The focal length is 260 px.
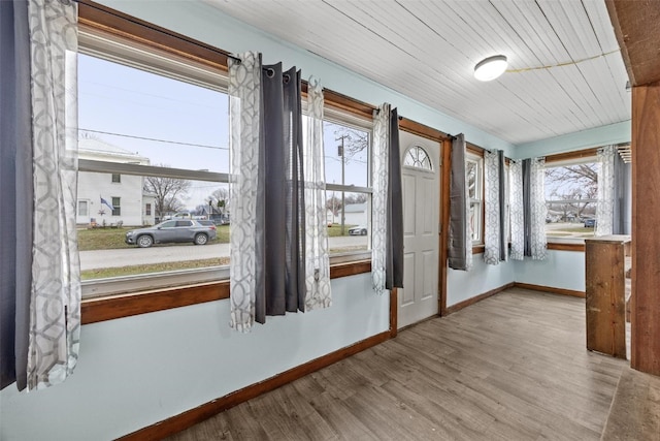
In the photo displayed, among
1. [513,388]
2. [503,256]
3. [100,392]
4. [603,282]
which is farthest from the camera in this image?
[503,256]

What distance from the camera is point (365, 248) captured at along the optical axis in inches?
103

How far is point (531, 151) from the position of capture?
441 centimetres

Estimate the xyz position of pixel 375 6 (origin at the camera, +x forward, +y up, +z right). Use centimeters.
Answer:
(159, 128, 28)

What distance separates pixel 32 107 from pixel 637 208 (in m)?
2.27

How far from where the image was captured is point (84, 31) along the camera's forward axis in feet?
4.28

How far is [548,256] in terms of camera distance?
13.9 feet

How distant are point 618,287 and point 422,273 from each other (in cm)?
159

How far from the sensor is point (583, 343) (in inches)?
98.5

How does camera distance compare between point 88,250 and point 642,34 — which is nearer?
point 642,34

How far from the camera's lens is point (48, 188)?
1.13m

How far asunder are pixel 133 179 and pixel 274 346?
1.40 m

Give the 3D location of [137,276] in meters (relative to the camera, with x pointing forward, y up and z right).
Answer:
(1.48, -0.31, -1.08)

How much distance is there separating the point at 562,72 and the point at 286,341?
3236 millimetres

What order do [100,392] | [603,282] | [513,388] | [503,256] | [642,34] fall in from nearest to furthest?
[642,34], [100,392], [513,388], [603,282], [503,256]

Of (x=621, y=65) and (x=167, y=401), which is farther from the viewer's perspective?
(x=621, y=65)

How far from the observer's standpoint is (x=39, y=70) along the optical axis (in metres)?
1.10

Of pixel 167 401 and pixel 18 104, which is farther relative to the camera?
pixel 167 401

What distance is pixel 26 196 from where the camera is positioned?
1.07m

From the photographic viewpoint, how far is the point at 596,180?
12.9 feet

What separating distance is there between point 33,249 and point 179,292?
2.10ft

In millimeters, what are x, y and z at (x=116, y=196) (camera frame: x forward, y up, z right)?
(1450, 130, -1172)

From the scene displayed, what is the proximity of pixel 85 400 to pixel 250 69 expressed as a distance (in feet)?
6.46
